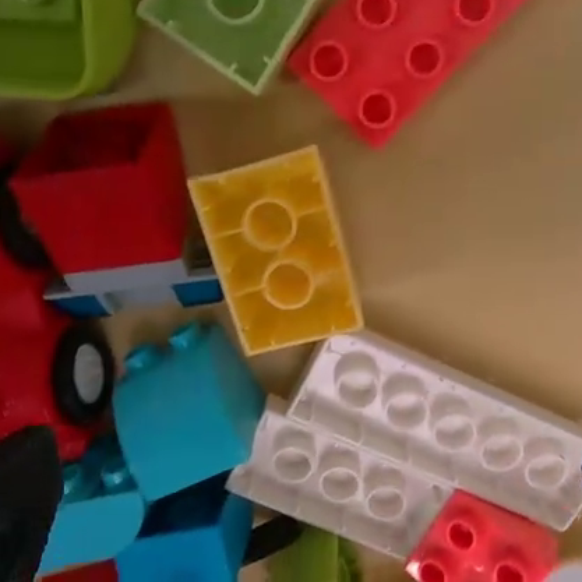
For the fingertips to be even with the small red block, the arm must advance 4 cm.
In the photo, the small red block is found to the right of the gripper.
To bring the jaws onto the small red block vertically in the wrist view, the gripper should travel 7 cm down.
